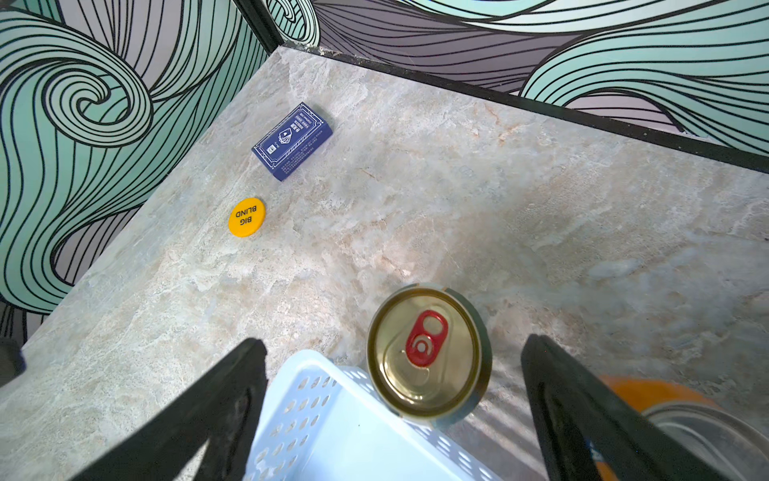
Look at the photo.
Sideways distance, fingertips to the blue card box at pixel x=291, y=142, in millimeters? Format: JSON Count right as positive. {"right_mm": -132}
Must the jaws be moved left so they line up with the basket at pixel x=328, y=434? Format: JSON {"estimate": true}
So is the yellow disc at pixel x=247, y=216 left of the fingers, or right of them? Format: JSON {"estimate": "left"}
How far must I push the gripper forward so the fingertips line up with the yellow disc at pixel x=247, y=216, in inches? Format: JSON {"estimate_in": 10.1}
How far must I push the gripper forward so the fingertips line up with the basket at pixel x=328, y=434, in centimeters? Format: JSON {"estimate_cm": 6.4}
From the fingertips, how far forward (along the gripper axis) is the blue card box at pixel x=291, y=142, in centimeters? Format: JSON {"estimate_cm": 30.9}
